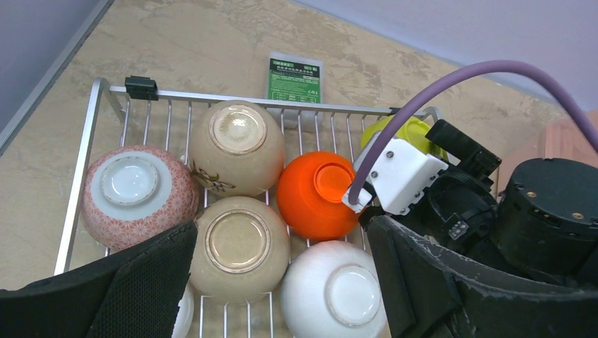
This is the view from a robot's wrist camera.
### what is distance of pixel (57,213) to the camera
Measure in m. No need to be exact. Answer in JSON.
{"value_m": 0.34}

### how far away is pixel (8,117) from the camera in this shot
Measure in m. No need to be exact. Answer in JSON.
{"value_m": 0.38}

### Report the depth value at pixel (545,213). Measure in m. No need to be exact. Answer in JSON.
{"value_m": 0.16}

